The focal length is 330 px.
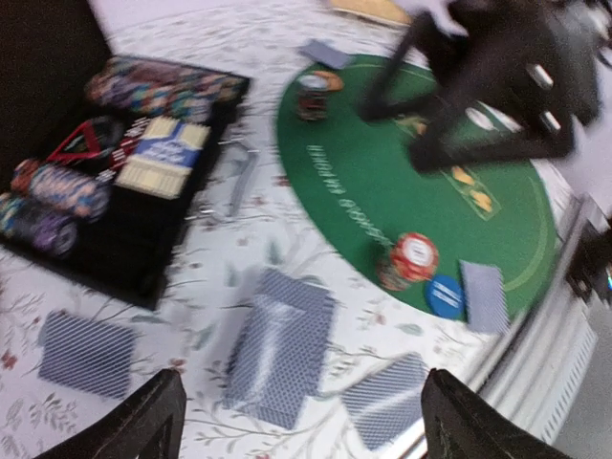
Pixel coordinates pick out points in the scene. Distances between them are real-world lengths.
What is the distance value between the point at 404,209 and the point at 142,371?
313 mm

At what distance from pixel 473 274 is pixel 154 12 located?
2.143 feet

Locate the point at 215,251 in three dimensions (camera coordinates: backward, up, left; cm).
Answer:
(-29.0, -2.5, 8.0)

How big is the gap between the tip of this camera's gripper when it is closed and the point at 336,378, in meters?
0.184

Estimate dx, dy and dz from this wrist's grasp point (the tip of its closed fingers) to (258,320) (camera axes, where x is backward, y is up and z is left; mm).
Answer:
(-140, -19, 33)

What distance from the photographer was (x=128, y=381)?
0.215 metres

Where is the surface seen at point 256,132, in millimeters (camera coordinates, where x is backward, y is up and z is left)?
(-374, 110, 55)

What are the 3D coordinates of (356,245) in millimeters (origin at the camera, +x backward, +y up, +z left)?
(-326, -21, -53)

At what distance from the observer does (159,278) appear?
0.233 metres

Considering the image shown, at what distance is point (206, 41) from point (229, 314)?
42.9 centimetres

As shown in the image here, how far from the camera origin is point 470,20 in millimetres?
140

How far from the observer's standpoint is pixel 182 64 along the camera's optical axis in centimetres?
34.9

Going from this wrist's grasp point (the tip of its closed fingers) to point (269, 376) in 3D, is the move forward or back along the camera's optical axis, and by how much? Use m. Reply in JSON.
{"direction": "forward", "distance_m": 0.134}

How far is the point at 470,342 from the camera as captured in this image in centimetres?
30.0

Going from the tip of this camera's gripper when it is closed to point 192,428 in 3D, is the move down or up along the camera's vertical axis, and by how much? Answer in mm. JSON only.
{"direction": "down", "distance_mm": 108}

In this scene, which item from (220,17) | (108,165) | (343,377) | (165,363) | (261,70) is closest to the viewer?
(165,363)

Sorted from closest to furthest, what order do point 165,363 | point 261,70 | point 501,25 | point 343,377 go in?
point 501,25 < point 165,363 < point 343,377 < point 261,70

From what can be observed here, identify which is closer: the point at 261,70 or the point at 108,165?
the point at 108,165

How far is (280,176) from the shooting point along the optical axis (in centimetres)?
34.9

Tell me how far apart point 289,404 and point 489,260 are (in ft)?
0.957

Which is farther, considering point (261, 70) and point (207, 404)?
point (261, 70)

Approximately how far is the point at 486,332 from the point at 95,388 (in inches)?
14.89

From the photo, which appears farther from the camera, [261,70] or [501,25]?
[261,70]

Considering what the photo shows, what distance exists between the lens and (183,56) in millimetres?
424

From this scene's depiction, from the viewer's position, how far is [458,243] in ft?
1.174

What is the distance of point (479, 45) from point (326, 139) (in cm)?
25.3

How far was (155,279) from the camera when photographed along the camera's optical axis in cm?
23.1
